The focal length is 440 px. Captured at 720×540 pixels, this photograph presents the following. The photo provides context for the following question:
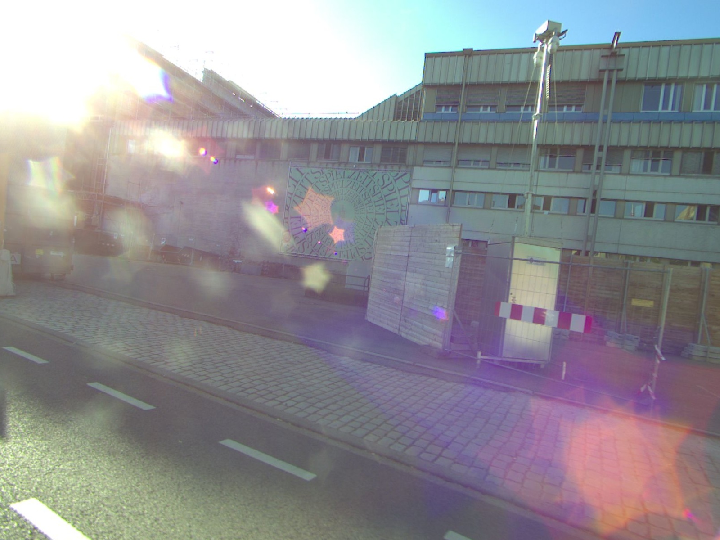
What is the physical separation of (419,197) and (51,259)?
2165cm

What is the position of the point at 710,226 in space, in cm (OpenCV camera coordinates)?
(1895, -227, 2373)

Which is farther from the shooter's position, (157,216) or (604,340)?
(157,216)

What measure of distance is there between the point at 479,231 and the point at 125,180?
100ft

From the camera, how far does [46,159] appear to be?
4242 centimetres

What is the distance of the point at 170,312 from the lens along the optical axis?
34.2ft

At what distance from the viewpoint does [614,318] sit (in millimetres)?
13310

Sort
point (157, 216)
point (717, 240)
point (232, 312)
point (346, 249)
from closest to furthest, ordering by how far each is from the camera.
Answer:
point (232, 312) → point (717, 240) → point (346, 249) → point (157, 216)

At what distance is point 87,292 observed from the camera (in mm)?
12043

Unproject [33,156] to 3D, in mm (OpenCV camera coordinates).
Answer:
(-31012, -10368, 43024)

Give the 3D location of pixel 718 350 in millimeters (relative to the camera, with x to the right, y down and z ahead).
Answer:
(9653, 2078, 11733)

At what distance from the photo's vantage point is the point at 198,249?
107 ft

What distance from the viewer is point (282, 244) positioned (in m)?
28.7

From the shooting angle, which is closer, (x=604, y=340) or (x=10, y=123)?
(x=604, y=340)

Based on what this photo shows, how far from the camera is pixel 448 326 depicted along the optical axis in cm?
846

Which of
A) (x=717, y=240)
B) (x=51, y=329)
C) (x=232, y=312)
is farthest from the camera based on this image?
(x=717, y=240)

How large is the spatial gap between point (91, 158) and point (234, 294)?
3477 cm

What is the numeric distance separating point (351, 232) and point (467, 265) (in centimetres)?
1696

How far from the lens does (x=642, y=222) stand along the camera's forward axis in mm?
24898

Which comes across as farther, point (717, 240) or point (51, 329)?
point (717, 240)

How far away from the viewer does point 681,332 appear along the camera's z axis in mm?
12701

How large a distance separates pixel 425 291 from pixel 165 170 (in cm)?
3434

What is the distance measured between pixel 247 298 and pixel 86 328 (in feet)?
21.5
